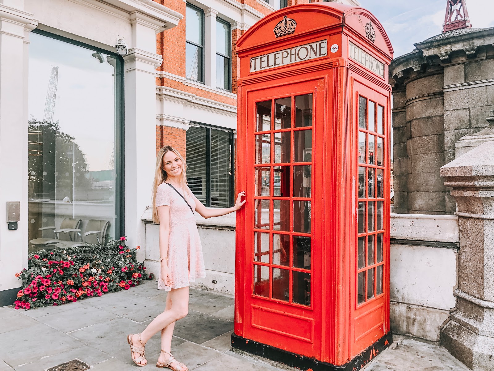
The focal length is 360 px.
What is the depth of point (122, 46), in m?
7.090
